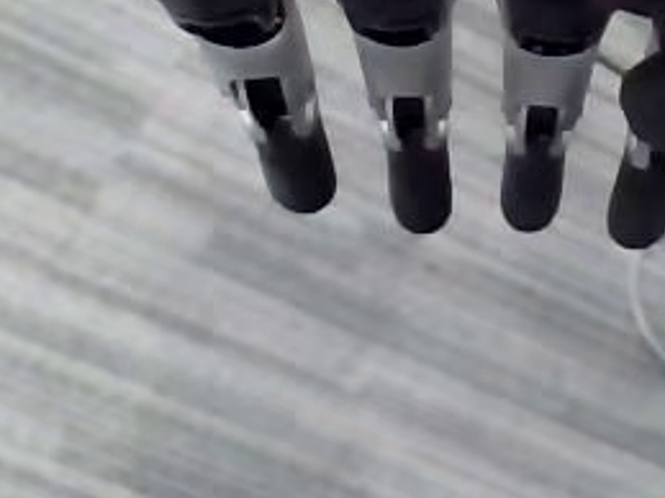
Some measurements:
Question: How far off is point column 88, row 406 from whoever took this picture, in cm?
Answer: Approximately 57.5 centimetres.

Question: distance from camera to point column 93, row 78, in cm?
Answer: Close to 67.3 centimetres.

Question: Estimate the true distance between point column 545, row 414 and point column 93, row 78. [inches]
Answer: Straight line: 17.4 inches.

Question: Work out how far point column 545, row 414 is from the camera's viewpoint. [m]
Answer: Close to 0.621 metres.

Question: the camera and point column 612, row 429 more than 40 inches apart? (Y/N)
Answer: N

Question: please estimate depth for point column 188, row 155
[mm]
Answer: Looks like 661 millimetres.

